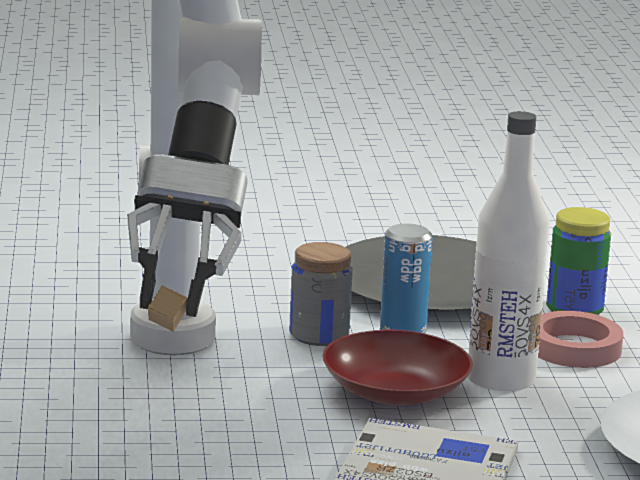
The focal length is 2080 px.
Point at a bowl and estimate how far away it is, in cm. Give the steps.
Location: (397, 365)
Opposite edges: (327, 367), (471, 367)
Apparent size = 471 − 327 = 144 px
Actual size ≈ 15.5 cm
Distance from the camera = focal length × actual size ÷ apparent size = 2080 × 15.5 ÷ 144 = 223.9 cm
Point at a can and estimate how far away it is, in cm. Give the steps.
Location: (406, 278)
Opposite edges: (402, 329), (409, 223)
Apparent size = √((409 − 402)² + (329 − 223)²) = 106 px
Actual size ≈ 11.9 cm
Distance from the camera = focal length × actual size ÷ apparent size = 2080 × 11.9 ÷ 106 = 233.5 cm
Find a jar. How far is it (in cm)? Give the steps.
Location: (320, 293)
Opposite edges: (319, 345), (323, 242)
Apparent size = √((323 − 319)² + (345 − 242)²) = 103 px
Actual size ≈ 11.7 cm
Distance from the camera = focal length × actual size ÷ apparent size = 2080 × 11.7 ÷ 103 = 236.3 cm
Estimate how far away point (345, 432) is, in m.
2.140
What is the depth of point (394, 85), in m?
3.334
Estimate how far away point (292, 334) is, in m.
2.353
